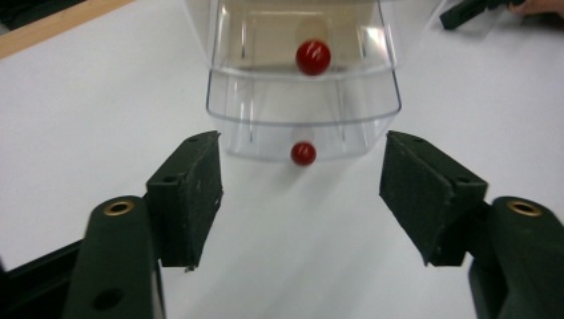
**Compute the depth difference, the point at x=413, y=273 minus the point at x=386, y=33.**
approximately -0.158 meters

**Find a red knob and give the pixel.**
x=303, y=154

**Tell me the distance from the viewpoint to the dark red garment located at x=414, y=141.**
not in frame

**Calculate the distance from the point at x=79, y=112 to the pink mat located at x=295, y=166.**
not in the image

